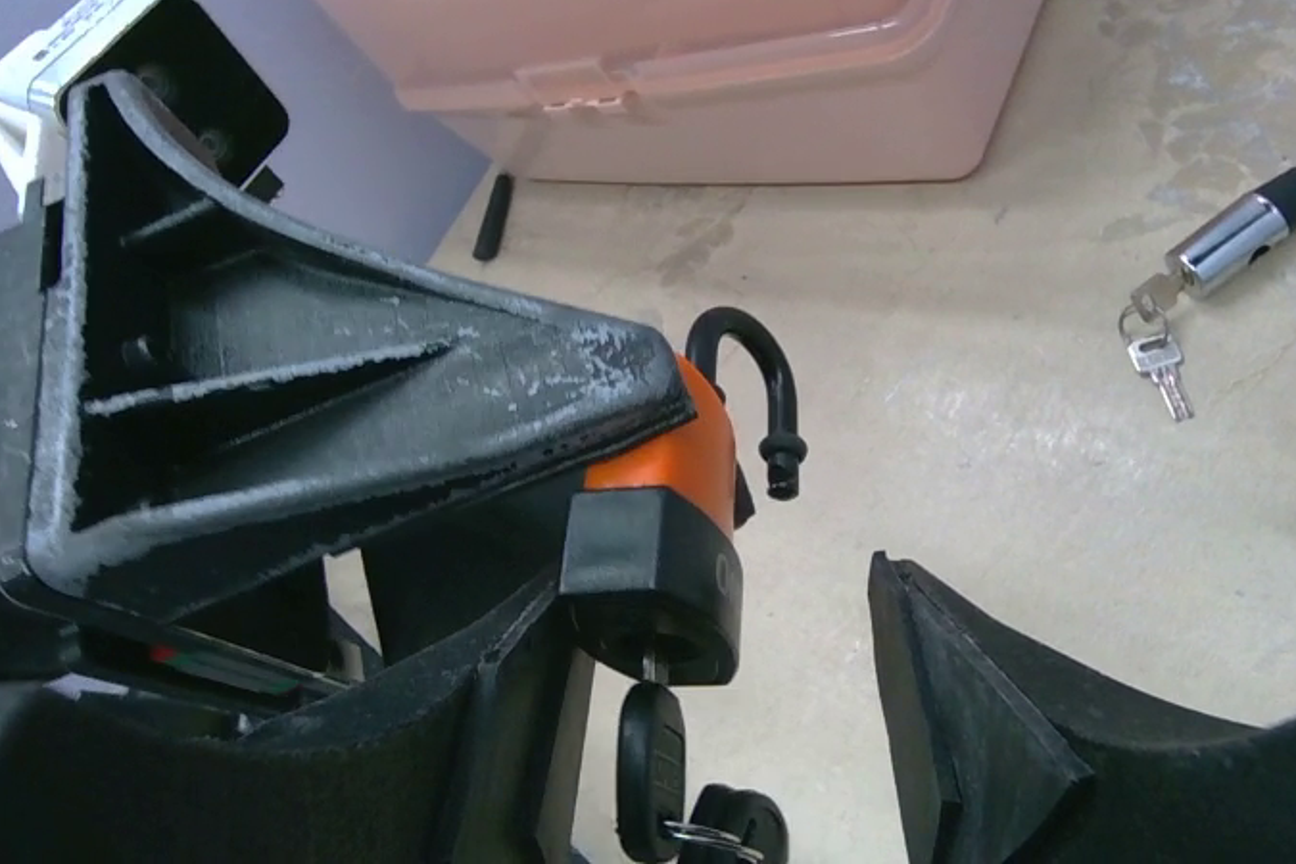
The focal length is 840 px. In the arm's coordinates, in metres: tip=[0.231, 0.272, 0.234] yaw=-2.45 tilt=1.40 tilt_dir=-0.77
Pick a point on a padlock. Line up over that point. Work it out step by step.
Padlock: pixel (678, 488)
Where the gripper would land: (737, 561)
Offset right in the picture ≈ 0.009 m, ignoring height (the point only appears left of the landing spot because of the viewpoint)
Offset up in the picture ≈ -0.001 m
Picture right, in the arm's axes = (cos(yaw), sin(yaw)) = (cos(-2.45), sin(-2.45)) = (-0.770, -0.638)
Picture up, in the arm's axes = (-sin(yaw), cos(yaw)) = (0.638, -0.770)
Move = offset right * picture right + offset up * picture up = 0.009 * (-0.770, -0.638) + (-0.001) * (0.638, -0.770) = (-0.008, -0.005) m
Goal = tip + move = (0.231, 0.272) + (-0.008, -0.005) = (0.223, 0.267) m
Distance to move = sqrt((-0.008)^2 + (-0.005)^2) = 0.009 m
Lined up before moving (within 0.02 m)? 0.009 < 0.02, so yes
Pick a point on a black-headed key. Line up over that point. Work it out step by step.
Black-headed key: pixel (648, 761)
Where the gripper would land: (737, 561)
Offset right in the picture ≈ -0.004 m
Offset up in the picture ≈ -0.036 m
Picture right, in the arm's axes = (cos(yaw), sin(yaw)) = (cos(-2.45), sin(-2.45)) = (-0.770, -0.638)
Picture up, in the arm's axes = (-sin(yaw), cos(yaw)) = (0.638, -0.770)
Move = offset right * picture right + offset up * picture up = -0.004 * (-0.770, -0.638) + (-0.036) * (0.638, -0.770) = (-0.020, 0.030) m
Goal = tip + move = (0.231, 0.272) + (-0.020, 0.030) = (0.211, 0.302) m
Distance to move = sqrt((-0.020)^2 + 0.030^2) = 0.036 m
Lined up before moving (within 0.02 m)? 0.036 >= 0.02, so no
